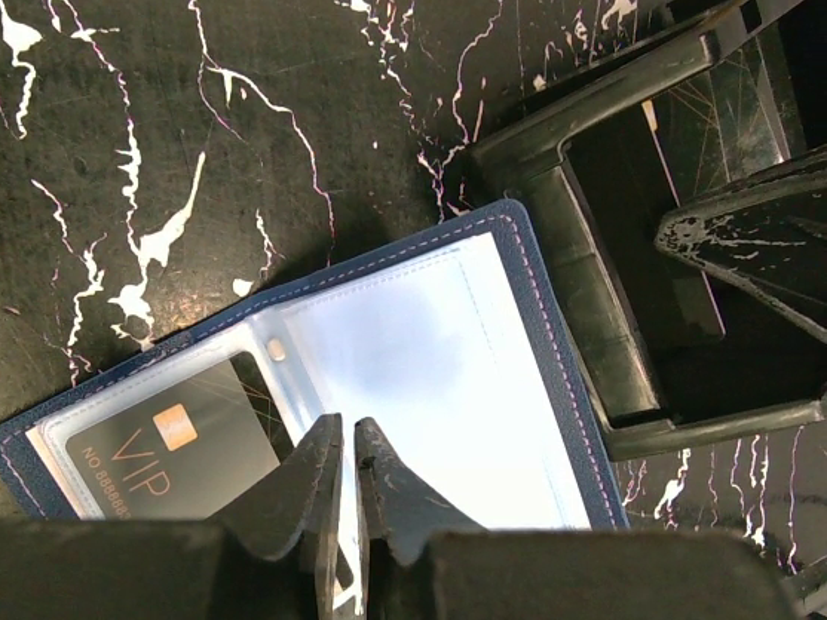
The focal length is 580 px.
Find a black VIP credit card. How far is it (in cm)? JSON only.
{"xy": [181, 453], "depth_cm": 15.7}
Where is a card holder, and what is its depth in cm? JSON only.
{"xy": [432, 335], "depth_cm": 15.5}
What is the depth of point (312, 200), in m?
0.179
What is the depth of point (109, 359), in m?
0.157
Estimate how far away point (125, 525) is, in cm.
3.4
